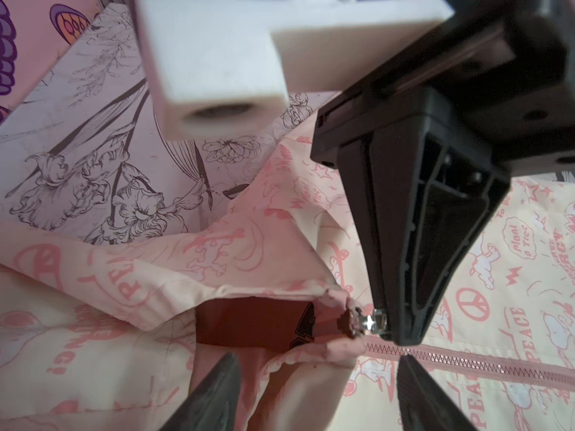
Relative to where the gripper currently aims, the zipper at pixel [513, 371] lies 0.158 m right and 0.108 m down.
